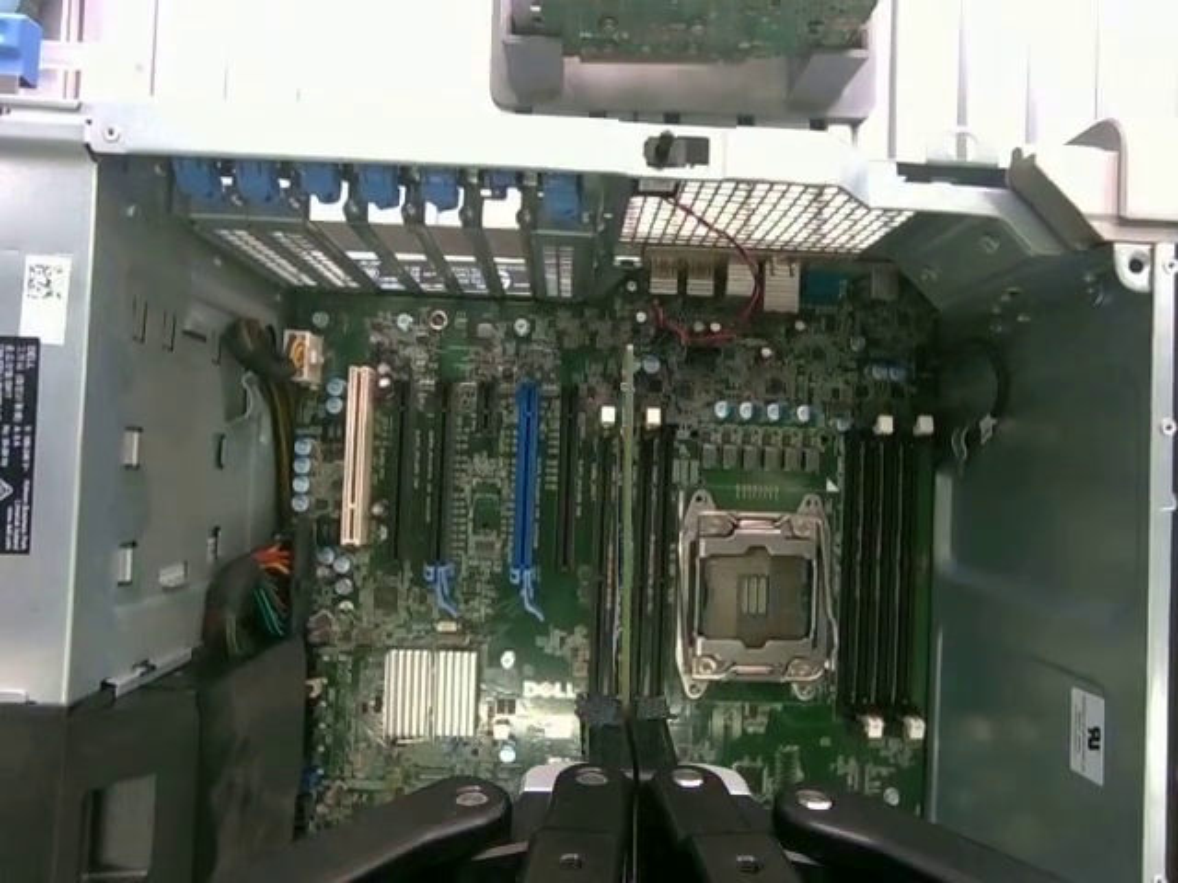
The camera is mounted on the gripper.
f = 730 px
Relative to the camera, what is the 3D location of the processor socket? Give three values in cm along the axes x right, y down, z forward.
8.4, 7.9, 36.1
